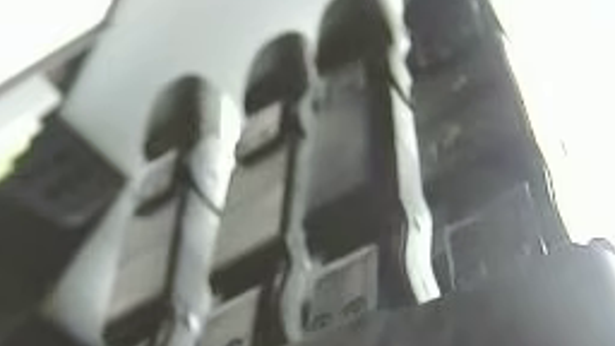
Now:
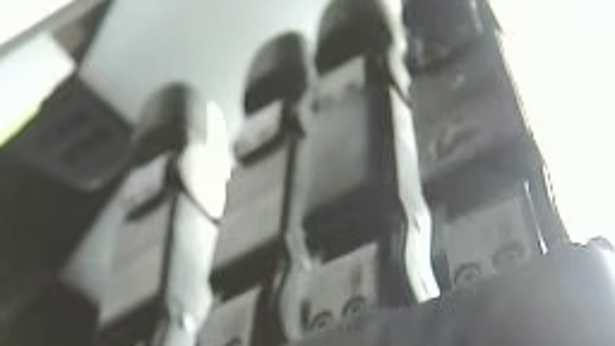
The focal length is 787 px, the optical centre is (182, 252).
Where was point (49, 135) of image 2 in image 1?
[34, 173]
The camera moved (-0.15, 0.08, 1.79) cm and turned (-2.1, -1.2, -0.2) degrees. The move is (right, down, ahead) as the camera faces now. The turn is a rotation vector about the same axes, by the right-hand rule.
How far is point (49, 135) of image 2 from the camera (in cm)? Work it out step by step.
In image 1: (34, 173)
Lens distortion: small
With the camera's turn undone = (34, 173) rotated by (2.1, 1.2, 0.2) degrees = (51, 144)
Disparity in y = 144 - 135 = 9 px, too small to triangulate
Depth ≈ 50.7 cm
